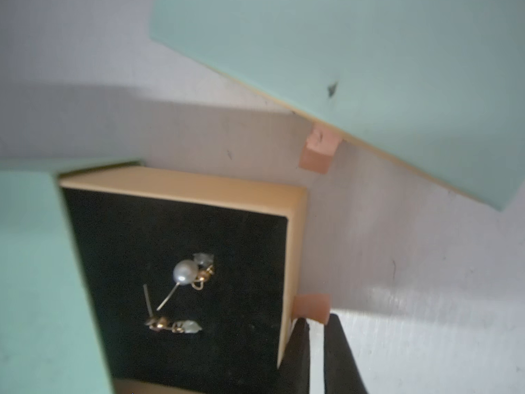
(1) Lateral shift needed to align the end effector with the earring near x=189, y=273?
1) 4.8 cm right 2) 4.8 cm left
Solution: 2
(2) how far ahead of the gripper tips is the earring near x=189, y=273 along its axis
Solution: 1.0 cm
